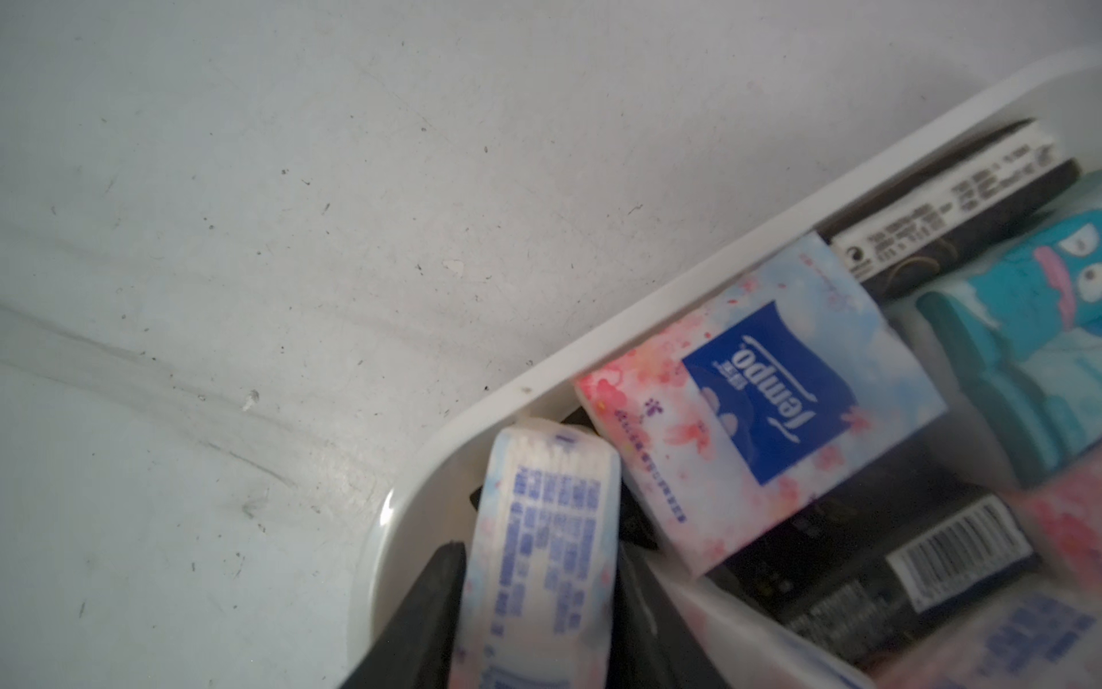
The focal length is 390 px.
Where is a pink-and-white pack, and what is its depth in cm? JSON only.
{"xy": [549, 506], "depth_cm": 7.6}
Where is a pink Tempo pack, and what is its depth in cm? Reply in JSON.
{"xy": [762, 395], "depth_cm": 9.3}
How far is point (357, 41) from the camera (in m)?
0.168
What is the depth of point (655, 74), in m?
0.164
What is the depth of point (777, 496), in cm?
8.9
